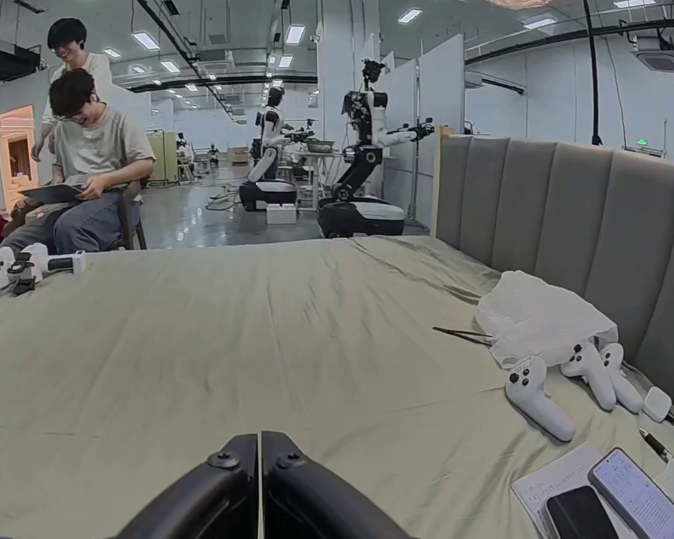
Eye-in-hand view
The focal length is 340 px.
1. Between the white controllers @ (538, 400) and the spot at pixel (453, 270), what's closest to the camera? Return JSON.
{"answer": "white controllers @ (538, 400)"}
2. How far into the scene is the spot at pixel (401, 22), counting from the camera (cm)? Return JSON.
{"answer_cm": 598.2}
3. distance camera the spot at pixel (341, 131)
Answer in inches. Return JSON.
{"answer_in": 222.6}
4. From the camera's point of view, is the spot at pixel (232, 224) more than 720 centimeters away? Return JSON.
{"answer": false}
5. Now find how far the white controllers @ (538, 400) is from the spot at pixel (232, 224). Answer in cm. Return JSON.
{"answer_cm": 354.6}
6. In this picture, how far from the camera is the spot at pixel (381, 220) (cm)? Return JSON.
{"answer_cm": 268.6}
